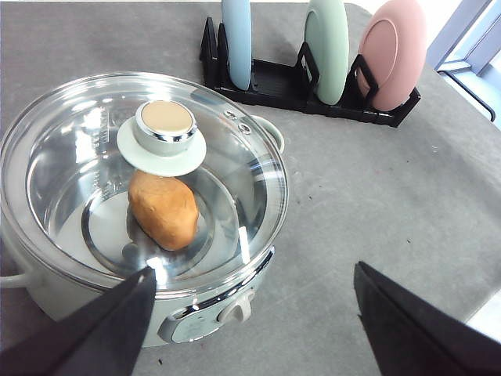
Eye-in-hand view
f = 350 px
Q1. the lid knob at (160, 141) or the black rack at (279, 85) nearer to camera
A1. lid knob

Q2. check: width of the lid knob at (160, 141) < 4.4 cm? (yes/no)
A2. no

Q3. Looking at this photo, is the potato or the pink dish farther from where the picture was taken?
A3. pink dish

Q4. What's the length of the vector from the black rack at (279, 85) to the lid knob at (160, 141)? (Unit: centimeters) Number only.
A4. 47.0

